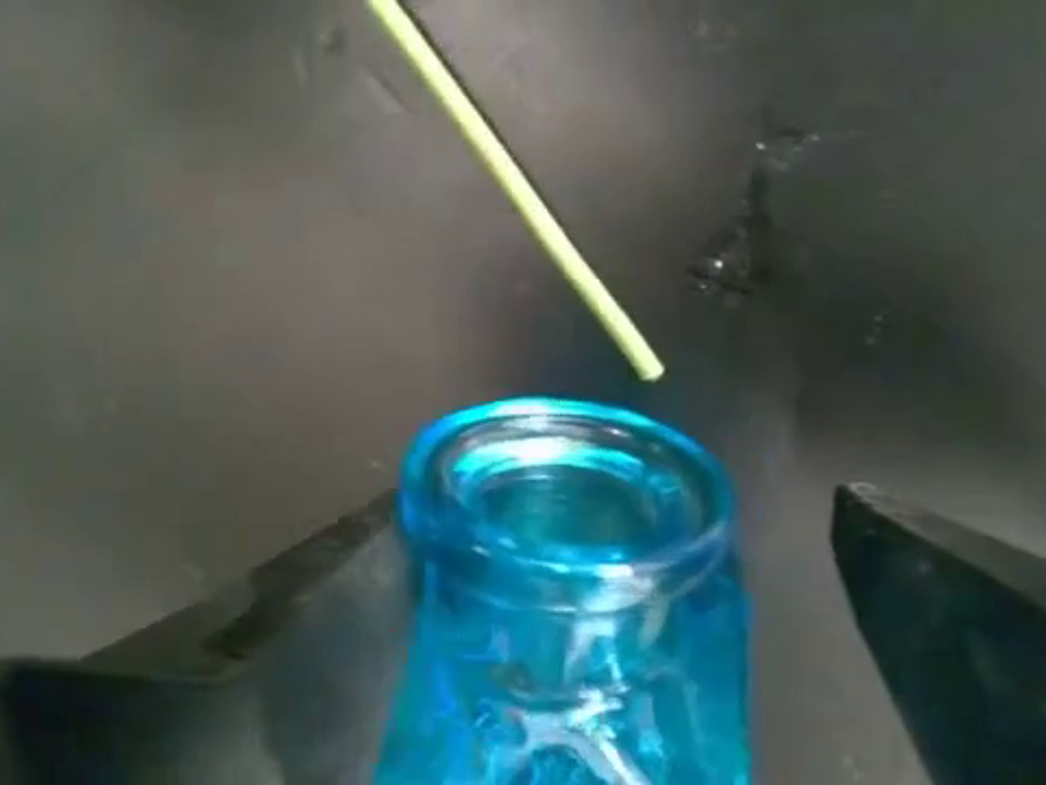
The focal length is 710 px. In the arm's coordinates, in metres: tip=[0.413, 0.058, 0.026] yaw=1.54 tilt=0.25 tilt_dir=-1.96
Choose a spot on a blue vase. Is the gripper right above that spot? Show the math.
Blue vase: at (576, 683)
Where the gripper would land: (646, 515)
Gap right in the picture: about -0.007 m
Gap up in the picture: about -0.015 m
Picture right, in the arm's axes = (cos(yaw), sin(yaw)) = (cos(1.54), sin(1.54)) = (0.031, 1.000)
Picture up, in the arm's axes = (-sin(yaw), cos(yaw)) = (-1.000, 0.031)
Move = gap right * picture right + gap up * picture up = -0.007 * (0.031, 1.000) + (-0.015) * (-1.000, 0.031) = (0.015, -0.007) m
Goal = tip + move = (0.413, 0.058) + (0.015, -0.007) = (0.428, 0.051) m
Length of the move = sqrt(0.015^2 + (-0.007)^2) = 0.017 m
Lined up (within 0.02 m)? 0.017 < 0.02, so yes
